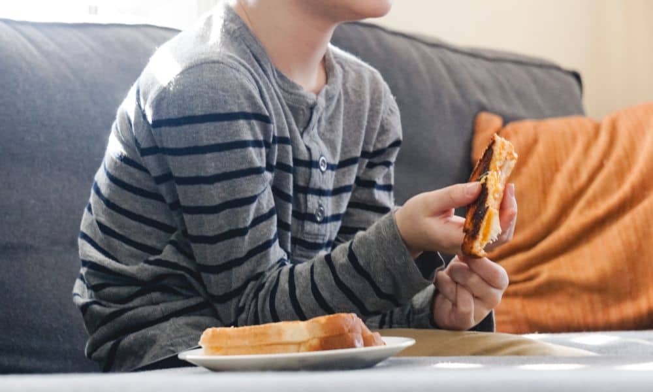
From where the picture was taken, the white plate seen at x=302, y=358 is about ninety-six centimetres away.
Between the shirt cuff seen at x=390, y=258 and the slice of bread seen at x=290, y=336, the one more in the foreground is the slice of bread.
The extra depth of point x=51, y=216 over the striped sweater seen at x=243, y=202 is twenty-six centimetres.
